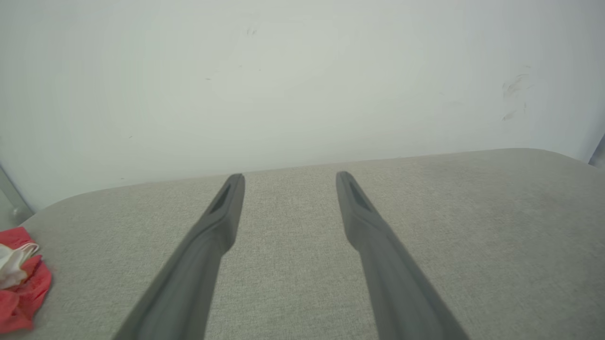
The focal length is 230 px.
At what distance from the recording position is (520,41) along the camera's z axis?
587 millimetres

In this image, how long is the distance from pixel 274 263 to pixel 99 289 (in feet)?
0.59

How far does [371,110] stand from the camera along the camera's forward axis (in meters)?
0.61

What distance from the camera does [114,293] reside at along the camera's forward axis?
0.730 ft

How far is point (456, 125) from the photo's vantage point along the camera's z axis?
0.67m

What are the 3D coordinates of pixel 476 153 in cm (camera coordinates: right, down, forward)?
(39.4, -2.2, 50.5)

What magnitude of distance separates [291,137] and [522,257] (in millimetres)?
485

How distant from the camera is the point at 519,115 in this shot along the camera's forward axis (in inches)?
27.02

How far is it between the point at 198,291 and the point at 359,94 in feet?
1.94

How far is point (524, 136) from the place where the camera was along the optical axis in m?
0.72

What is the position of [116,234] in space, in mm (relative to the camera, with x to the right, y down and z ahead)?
(-243, 95, 298)

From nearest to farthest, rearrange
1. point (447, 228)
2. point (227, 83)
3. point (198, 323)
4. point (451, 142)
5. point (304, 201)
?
point (198, 323) < point (447, 228) < point (304, 201) < point (227, 83) < point (451, 142)

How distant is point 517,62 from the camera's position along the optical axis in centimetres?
61.1

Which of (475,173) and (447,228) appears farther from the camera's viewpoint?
(475,173)

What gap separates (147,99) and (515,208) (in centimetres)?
71.2

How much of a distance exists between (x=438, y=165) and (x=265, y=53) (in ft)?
1.41

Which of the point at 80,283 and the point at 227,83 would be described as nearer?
the point at 80,283

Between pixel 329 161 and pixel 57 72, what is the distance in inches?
25.90

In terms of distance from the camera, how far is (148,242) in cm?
28.2

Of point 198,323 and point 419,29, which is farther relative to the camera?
point 419,29

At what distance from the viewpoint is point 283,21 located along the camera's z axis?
0.49 metres

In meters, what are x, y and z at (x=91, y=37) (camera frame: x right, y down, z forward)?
(-0.425, -0.258, 0.449)

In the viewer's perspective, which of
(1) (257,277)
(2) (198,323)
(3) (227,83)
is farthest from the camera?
(3) (227,83)
